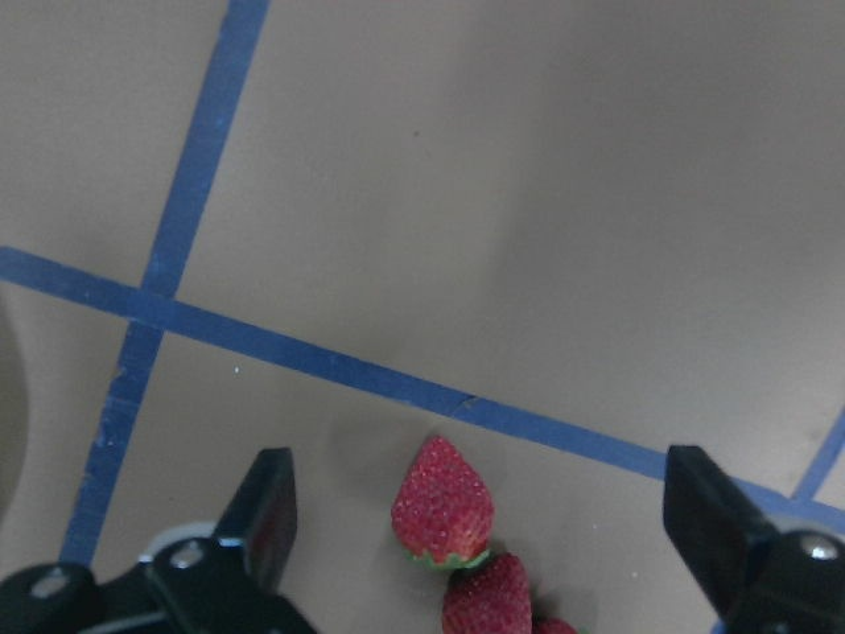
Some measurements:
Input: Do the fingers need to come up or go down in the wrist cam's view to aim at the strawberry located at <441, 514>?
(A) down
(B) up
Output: A
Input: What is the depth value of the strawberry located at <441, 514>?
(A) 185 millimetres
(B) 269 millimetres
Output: A
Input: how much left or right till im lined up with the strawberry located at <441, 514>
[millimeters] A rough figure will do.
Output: 9 millimetres left
